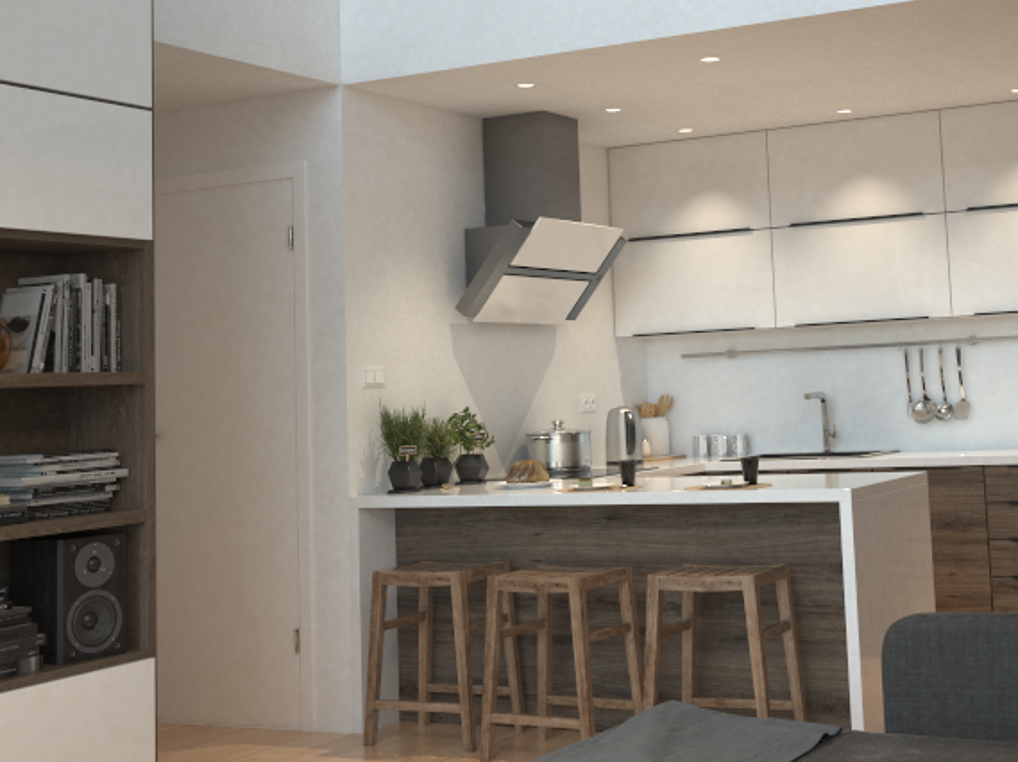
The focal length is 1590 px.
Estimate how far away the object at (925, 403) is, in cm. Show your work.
Edge pixels: (939, 344), (939, 420)
Real size: about 35.4 cm
Size in the image = 420 - 344 = 76 px
Depth = focal length * real size / size in the image = 1590 * 35.4 / 76 = 740.6 cm
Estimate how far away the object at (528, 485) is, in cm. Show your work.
Edge pixels: (492, 485), (566, 482)
Real size: about 27.8 cm
Size in the image = sqrt((566 - 492)^2 + (485 - 482)^2) = 74 px
Depth = focal length * real size / size in the image = 1590 * 27.8 / 74 = 597.3 cm
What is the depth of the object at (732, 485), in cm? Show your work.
Edge pixels: (685, 486), (771, 485)
Real size: about 29.4 cm
Size in the image = sqrt((771 - 685)^2 + (486 - 485)^2) = 86 px
Depth = focal length * real size / size in the image = 1590 * 29.4 / 86 = 543.6 cm
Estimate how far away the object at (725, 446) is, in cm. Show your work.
Edge pixels: (692, 446), (750, 446)
Real size: about 28.6 cm
Size in the image = 750 - 692 = 58 px
Depth = focal length * real size / size in the image = 1590 * 28.6 / 58 = 784.0 cm
